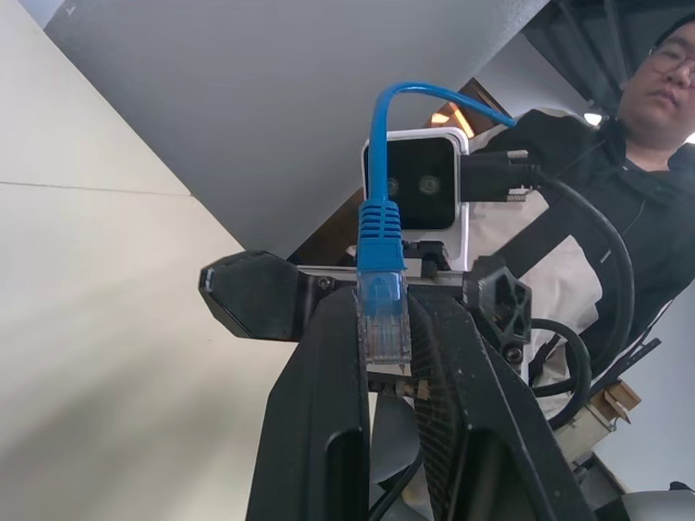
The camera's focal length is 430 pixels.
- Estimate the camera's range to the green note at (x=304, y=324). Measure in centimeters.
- I can't find the green note in this picture.
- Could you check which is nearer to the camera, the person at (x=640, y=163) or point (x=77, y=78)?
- Point (x=77, y=78) is nearer.
